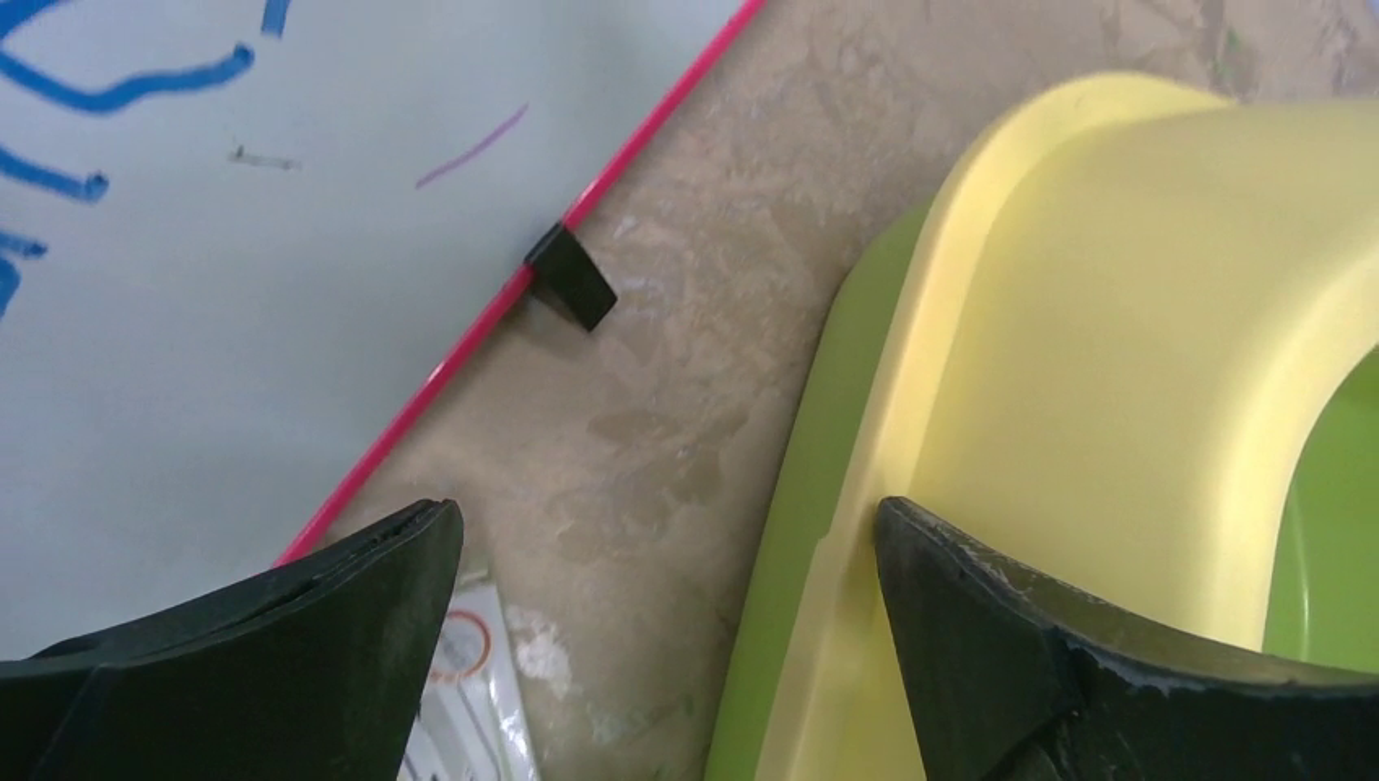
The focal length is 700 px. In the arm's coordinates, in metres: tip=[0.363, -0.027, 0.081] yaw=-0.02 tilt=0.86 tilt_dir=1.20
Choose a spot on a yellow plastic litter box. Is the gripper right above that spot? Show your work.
Yellow plastic litter box: pixel (1098, 342)
Going straight down, the gripper lands at: (588, 470)
Gap right in the image: about 0.067 m
Gap up in the image: about 0.036 m
Image right, in the arm's axes = (cos(yaw), sin(yaw)) = (cos(-0.02), sin(-0.02)) = (1.000, -0.020)
Image up, in the arm's axes = (-sin(yaw), cos(yaw)) = (0.020, 1.000)
Move = gap right * image right + gap up * image up = 0.067 * (1.000, -0.020) + 0.036 * (0.020, 1.000) = (0.068, 0.035) m
New position = tip + move = (0.363, -0.027) + (0.068, 0.035) = (0.431, 0.008) m
Distance to move = sqrt(0.068^2 + 0.035^2) = 0.076 m
Lined up (within 0.02 m)? 0.076 >= 0.02, so no
